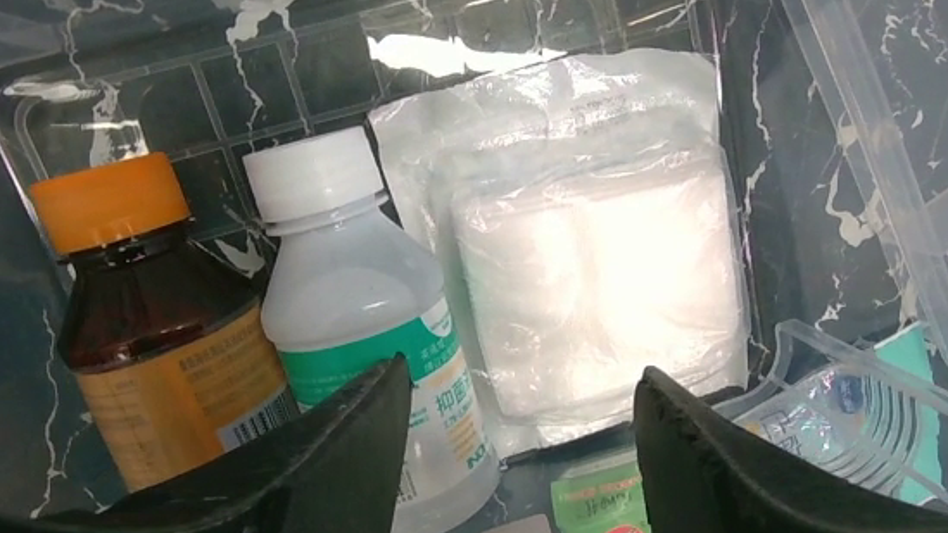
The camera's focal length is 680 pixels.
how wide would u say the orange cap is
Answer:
0.6 in.
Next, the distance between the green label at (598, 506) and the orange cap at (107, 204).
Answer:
5.9 in.
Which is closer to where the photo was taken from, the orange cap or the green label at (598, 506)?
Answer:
The orange cap.
